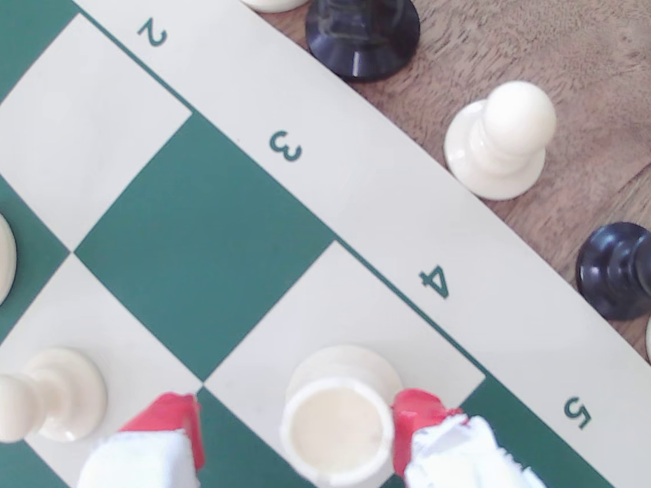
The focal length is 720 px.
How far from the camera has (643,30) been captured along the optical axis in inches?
5.15

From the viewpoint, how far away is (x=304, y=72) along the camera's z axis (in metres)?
0.133

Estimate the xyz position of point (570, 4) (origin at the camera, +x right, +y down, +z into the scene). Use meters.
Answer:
(0.050, -0.050, 0.132)

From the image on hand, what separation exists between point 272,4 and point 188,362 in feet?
0.234

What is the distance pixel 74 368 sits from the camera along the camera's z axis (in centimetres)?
12.7

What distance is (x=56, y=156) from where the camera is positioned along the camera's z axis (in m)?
0.137

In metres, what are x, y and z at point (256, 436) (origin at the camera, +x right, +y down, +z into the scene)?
(-0.013, 0.036, 0.130)

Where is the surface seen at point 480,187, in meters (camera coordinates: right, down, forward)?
(0.028, -0.010, 0.127)

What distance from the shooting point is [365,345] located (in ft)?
0.425

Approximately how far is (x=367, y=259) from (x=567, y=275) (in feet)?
0.126

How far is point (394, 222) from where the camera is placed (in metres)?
0.130

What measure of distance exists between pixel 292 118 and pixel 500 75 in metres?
0.041

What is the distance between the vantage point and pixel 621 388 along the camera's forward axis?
0.409 feet

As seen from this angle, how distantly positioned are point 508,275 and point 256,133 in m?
0.054

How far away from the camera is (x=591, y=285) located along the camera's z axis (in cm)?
12.4

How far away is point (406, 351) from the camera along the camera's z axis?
12.9cm

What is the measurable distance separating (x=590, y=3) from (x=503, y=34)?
0.071 ft

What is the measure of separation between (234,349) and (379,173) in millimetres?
42
